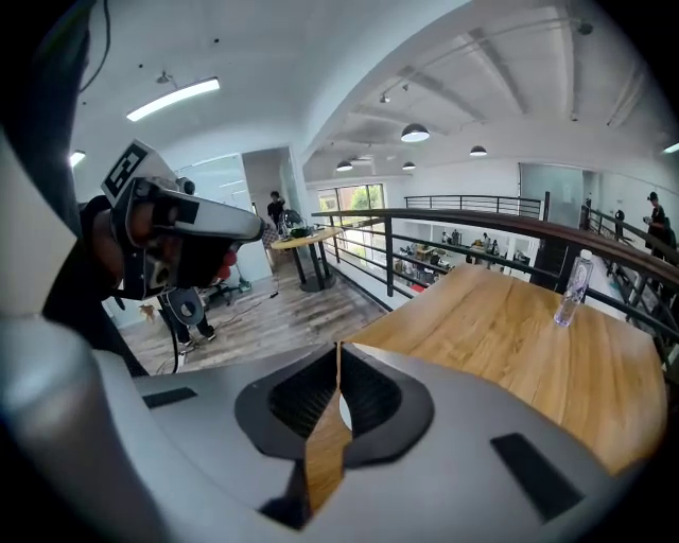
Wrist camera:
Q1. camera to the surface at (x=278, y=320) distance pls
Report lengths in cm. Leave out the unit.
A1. 170.9

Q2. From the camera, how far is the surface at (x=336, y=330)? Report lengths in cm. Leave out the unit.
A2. 145.4

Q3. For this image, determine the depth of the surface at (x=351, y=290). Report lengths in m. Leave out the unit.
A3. 2.063

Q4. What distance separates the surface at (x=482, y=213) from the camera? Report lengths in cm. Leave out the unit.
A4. 65.4

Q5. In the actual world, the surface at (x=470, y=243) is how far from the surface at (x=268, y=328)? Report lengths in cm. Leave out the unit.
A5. 928.6

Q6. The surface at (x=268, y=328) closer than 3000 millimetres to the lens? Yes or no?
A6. yes

